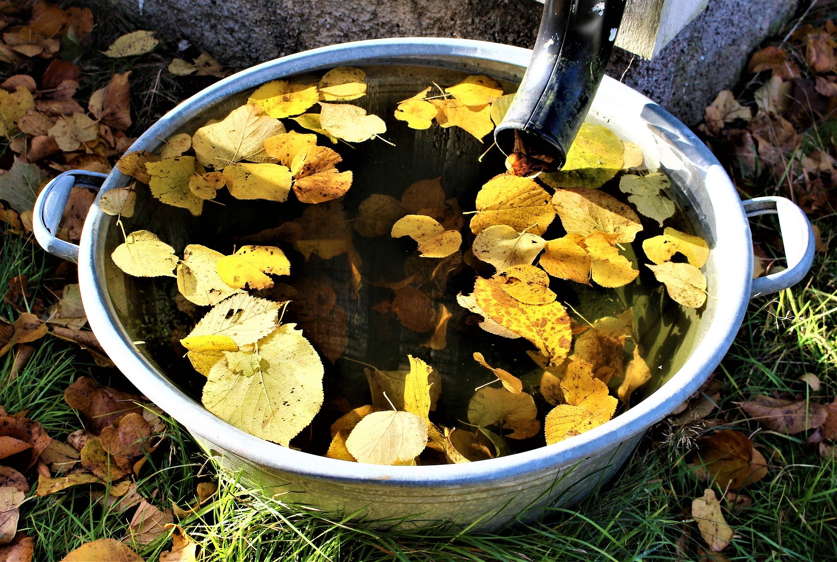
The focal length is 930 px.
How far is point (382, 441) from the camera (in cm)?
76.4
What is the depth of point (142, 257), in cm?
84.5
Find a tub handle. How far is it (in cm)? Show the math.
Location: (789, 240)
Edge pixels: (782, 197), (787, 288)
Size in the image = sqrt((787 - 782)^2 + (288 - 197)^2) = 91 px
Physical size ≈ 7.8 cm
Distance = focal length * physical size / size in the image = 930 * 7.8 / 91 = 79.7 cm
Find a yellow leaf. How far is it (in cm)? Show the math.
Location: (270, 387)
Edge pixels: (212, 412), (321, 364)
Size in the image = sqrt((321 - 212)^2 + (412 - 364)^2) = 119 px
Physical size ≈ 10.0 cm
Distance = focal length * physical size / size in the image = 930 * 10.0 / 119 = 78.2 cm
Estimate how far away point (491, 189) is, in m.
0.920
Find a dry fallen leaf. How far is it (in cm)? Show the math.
Location: (387, 437)
Edge pixels: (345, 444), (427, 431)
Size in the image = sqrt((427 - 345)^2 + (444 - 431)^2) = 83 px
Physical size ≈ 6.8 cm
Distance = focal length * physical size / size in the image = 930 * 6.8 / 83 = 76.2 cm
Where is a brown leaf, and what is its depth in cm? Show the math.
Location: (785, 414)
Edge pixels: (738, 405), (825, 419)
Size in the image = sqrt((825 - 738)^2 + (419 - 405)^2) = 88 px
Physical size ≈ 9.3 cm
Distance = focal length * physical size / size in the image = 930 * 9.3 / 88 = 98.3 cm
